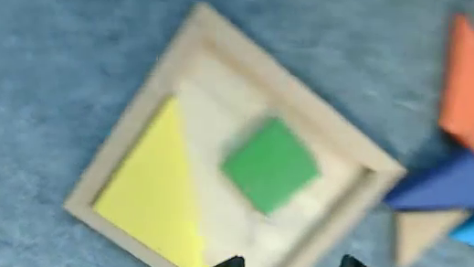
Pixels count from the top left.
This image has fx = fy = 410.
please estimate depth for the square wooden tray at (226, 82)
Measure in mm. 192 millimeters
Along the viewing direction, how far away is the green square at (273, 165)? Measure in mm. 195 millimeters
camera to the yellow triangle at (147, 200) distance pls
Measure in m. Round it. 0.20 meters
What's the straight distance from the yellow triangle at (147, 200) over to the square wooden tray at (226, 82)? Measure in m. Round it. 0.07 meters
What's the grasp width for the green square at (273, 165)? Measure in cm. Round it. 4 centimeters
